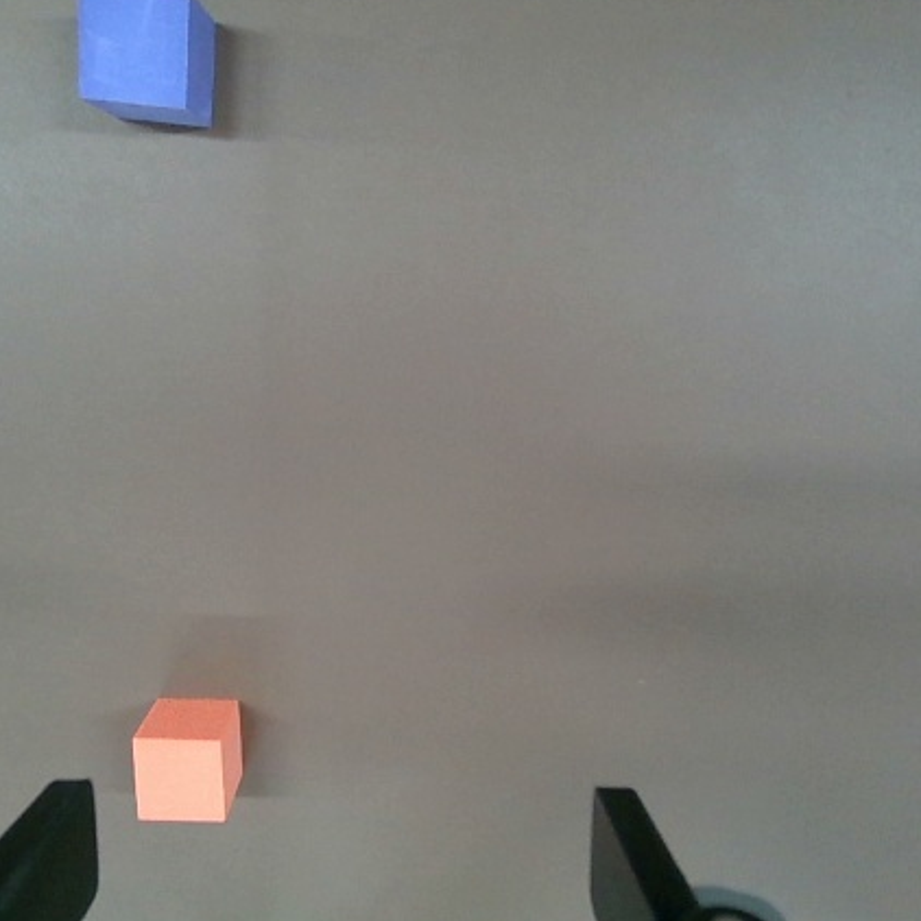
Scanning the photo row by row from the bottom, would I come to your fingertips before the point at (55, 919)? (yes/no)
no
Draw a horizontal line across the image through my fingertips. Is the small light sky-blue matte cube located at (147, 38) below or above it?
above
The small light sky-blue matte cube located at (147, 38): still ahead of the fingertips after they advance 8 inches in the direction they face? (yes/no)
yes
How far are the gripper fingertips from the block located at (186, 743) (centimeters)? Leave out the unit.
43.4
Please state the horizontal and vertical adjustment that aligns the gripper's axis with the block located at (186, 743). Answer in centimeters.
left: 13.3, down: 15.2
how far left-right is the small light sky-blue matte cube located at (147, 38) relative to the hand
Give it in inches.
left: 5.0
